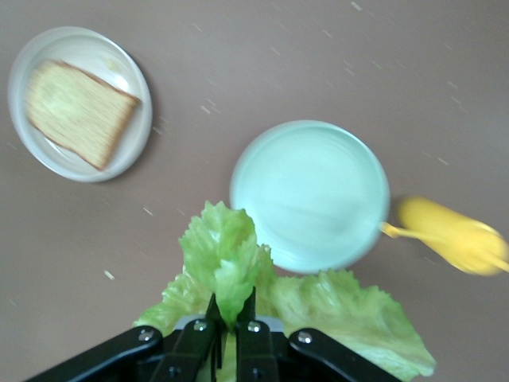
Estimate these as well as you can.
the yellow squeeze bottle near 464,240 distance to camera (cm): 26.8
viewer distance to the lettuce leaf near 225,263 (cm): 14.4
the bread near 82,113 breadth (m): 0.146
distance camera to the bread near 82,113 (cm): 41.8
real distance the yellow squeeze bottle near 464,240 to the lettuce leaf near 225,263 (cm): 23.3
